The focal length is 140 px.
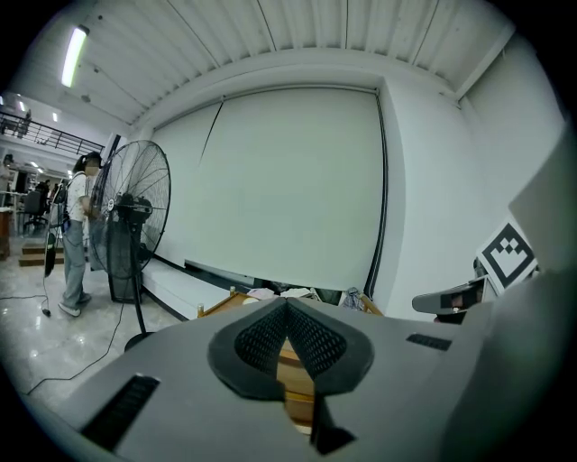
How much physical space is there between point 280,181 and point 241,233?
1.718 ft

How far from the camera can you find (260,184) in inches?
41.71

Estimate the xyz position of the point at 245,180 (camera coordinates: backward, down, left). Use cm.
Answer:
(-108.7, -44.9, 34.2)

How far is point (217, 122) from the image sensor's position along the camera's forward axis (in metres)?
1.207

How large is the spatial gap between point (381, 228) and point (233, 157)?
1.405 metres

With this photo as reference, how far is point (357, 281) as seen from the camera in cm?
96.7

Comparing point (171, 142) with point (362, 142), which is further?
point (171, 142)

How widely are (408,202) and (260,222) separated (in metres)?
1.030

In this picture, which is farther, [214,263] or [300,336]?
[214,263]

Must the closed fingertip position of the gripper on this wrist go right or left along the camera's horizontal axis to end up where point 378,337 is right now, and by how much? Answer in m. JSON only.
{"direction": "right", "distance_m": 0.037}

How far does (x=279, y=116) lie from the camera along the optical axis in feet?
3.458

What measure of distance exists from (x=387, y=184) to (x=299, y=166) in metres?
0.707

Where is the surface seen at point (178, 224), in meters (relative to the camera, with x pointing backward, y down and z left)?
(-1.250, -0.092, 1.173)

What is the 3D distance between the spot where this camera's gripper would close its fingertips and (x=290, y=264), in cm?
93.4

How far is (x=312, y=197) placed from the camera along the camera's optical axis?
3.234 feet

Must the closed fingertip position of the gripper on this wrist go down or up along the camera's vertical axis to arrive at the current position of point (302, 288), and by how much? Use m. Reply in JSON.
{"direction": "down", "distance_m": 0.370}

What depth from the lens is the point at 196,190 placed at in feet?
3.959

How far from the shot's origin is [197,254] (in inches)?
46.06

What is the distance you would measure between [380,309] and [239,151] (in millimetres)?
1690

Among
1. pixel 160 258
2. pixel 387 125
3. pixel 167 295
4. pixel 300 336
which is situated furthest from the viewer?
pixel 160 258

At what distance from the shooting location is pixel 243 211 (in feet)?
3.545

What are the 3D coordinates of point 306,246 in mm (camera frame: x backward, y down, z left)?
(-1001, 106, -150)

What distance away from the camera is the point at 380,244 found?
2.918 ft

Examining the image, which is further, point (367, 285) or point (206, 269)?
point (206, 269)

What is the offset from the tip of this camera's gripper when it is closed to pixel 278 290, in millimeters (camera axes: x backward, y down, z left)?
(-1113, 490, 82)

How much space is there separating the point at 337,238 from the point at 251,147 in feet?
3.547

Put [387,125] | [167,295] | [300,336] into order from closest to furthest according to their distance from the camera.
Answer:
[300,336] → [387,125] → [167,295]
